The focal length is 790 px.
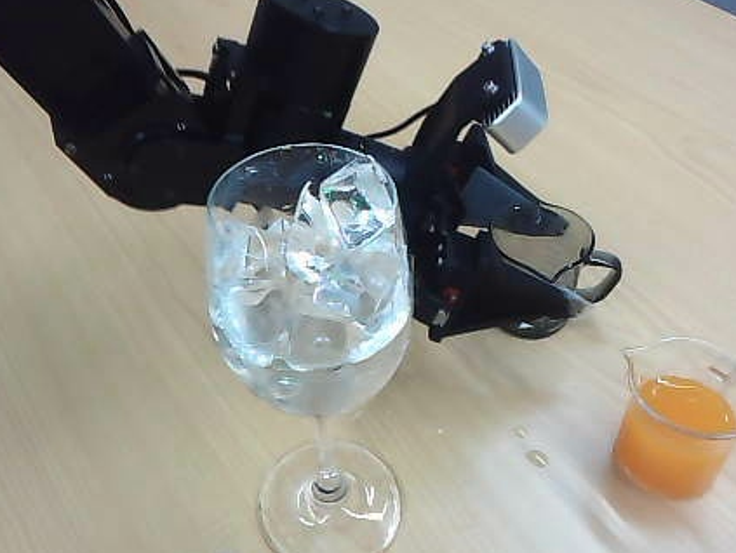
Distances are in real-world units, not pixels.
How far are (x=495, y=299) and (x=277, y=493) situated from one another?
0.503 feet

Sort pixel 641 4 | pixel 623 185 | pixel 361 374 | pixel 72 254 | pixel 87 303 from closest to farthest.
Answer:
pixel 361 374 → pixel 87 303 → pixel 72 254 → pixel 623 185 → pixel 641 4

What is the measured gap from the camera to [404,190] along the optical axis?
413 millimetres

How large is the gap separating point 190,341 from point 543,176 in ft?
0.95

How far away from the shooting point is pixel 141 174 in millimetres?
370

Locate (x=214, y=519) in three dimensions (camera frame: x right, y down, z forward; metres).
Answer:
(-0.078, 0.124, 0.399)

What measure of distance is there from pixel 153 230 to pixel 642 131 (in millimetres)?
383

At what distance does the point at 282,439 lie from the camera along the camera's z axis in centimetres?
43.3

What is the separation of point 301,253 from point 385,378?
0.06m

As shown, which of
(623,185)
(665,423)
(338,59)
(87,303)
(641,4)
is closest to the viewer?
(338,59)

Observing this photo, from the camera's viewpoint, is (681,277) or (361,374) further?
(681,277)

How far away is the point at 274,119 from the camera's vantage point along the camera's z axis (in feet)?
1.19

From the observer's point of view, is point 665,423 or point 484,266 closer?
point 665,423

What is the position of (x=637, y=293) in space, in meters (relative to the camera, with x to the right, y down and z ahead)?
(0.169, 0.010, 0.509)

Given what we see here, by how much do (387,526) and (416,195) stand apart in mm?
168

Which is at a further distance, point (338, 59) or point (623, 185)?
point (623, 185)

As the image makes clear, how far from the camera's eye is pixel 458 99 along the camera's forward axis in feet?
1.29

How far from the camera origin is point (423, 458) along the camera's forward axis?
16.69 inches

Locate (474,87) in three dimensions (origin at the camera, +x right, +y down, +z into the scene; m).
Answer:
(0.051, -0.091, 0.386)

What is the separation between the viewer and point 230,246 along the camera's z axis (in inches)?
10.87

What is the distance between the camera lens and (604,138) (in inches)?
24.77

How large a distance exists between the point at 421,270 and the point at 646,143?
300 millimetres

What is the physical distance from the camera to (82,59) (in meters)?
0.33
